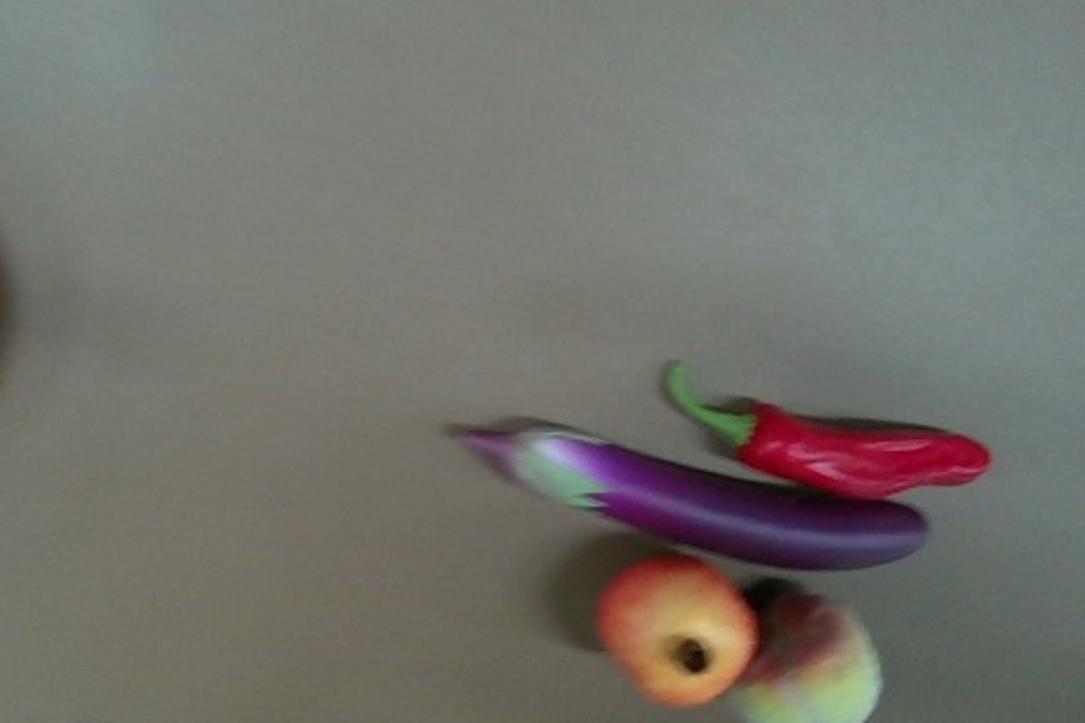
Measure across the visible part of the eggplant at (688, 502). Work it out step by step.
Real span ≈ 22.7 cm
Opposite edges: (482, 455), (912, 553)
Apparent span = sqrt((912 - 482)^2 + (553 - 455)^2) = 441 px
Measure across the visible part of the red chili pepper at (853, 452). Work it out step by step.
Real span ≈ 15.1 cm
Opposite edges: (680, 409), (967, 481)
Apparent span = sqrt((967 - 680)^2 + (481 - 409)^2) = 296 px
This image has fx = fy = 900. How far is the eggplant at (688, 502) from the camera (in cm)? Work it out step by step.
Distance from the camera = focal length * real span / apparent span = 900 * 22.7 / 441 = 46.3 cm
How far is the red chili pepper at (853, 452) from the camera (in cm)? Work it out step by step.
Distance from the camera = focal length * real span / apparent span = 900 * 15.1 / 296 = 45.9 cm
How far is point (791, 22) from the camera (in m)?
0.411
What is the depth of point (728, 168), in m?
0.432
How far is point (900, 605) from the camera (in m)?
0.508
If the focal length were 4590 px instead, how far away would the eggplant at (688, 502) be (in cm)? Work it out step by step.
Distance from the camera = focal length * real span / apparent span = 4590 * 22.7 / 441 = 236.3 cm
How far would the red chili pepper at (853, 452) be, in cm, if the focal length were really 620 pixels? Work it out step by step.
Distance from the camera = focal length * real span / apparent span = 620 * 15.1 / 296 = 31.6 cm
